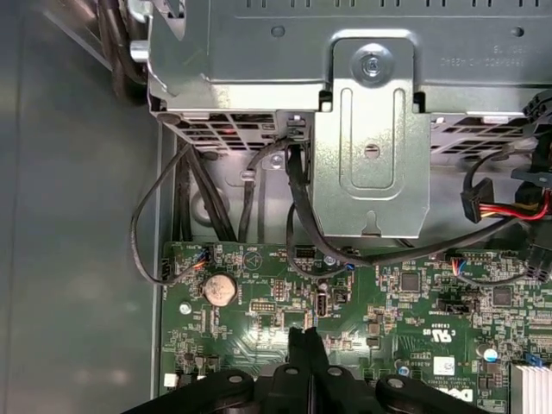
Input: Not the pixel distance, the real one: how far is the spot at pixel (348, 182) from the spot at pixel (399, 210)? Use cm.
Output: around 2.4 centimeters
Input: How far is the spot at pixel (449, 236) from where the picture was taken? Use cm.
Output: around 23.5 centimeters
Input: If I'm looking through this camera, how far away is the spot at pixel (433, 170)? Use cm.
Output: around 23.8 centimeters
Input: Find the distance between the spot at pixel (160, 123) and the camera. Use cm.
Output: around 22.2 centimeters
Input: Q: distance between the spot at pixel (449, 236) and the spot at pixel (97, 192)? Use cm.
Output: around 21.9 centimeters
Input: How far does the camera sit from the spot at pixel (342, 15)? Use cm.
Output: around 14.5 centimeters
Input: From the camera, how far is the spot at pixel (399, 210)? Use cm.
Output: around 14.4 centimeters
Input: Could you estimate how far the spot at pixel (97, 192) is from the camera? Use cm.
Output: around 15.8 centimeters
